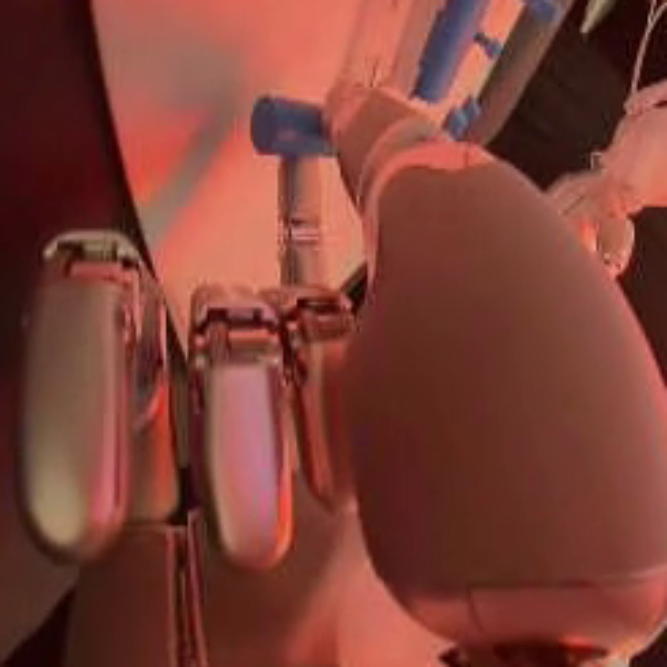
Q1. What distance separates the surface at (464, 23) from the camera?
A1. approx. 14.4 centimeters

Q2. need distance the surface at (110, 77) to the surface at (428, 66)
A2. approx. 15.5 centimeters

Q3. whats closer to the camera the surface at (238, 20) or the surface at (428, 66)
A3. the surface at (238, 20)

